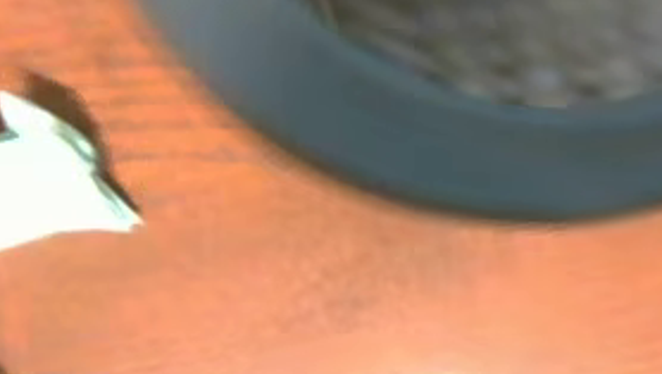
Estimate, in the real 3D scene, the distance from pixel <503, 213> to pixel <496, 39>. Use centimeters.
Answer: 27.4 cm
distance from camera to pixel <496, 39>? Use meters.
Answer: 0.364 m
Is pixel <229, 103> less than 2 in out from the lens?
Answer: No
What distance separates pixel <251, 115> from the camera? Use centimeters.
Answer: 11.0 cm
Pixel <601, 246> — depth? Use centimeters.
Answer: 37.8 cm
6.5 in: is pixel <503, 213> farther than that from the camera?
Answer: No
